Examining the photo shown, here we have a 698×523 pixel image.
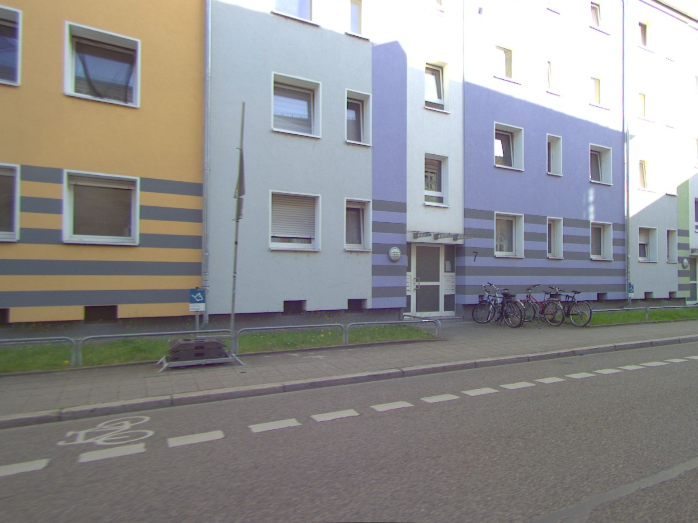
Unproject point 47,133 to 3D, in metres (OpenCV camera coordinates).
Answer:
(-5.67, -2.32, 8.47)

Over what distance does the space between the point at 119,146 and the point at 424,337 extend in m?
7.36

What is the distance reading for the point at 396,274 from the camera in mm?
11797

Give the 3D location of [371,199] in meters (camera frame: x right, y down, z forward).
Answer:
(0.62, -1.59, 11.49)

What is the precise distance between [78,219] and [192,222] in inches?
83.3

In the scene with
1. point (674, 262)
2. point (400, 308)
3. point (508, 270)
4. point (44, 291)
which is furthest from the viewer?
point (674, 262)

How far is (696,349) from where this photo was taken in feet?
27.5

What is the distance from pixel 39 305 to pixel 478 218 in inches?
434

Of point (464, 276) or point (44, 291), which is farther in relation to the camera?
point (464, 276)

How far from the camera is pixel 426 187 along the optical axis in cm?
1255

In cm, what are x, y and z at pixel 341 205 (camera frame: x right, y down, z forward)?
(-17, -140, 1111)

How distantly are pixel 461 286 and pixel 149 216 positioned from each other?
8538 mm

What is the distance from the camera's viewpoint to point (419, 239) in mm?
12651

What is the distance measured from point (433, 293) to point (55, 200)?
31.0ft

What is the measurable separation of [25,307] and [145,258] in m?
2.14

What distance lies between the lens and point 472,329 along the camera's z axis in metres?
10.3

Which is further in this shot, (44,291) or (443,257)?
(443,257)

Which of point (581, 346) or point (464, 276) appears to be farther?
point (464, 276)

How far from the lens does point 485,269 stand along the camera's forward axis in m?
13.1

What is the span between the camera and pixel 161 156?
9.36 metres

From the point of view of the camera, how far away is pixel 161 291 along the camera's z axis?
30.6 feet

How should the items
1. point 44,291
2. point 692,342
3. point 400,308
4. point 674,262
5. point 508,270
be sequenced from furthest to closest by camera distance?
point 674,262 > point 508,270 > point 400,308 > point 692,342 > point 44,291

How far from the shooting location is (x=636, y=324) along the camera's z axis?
11.6 metres
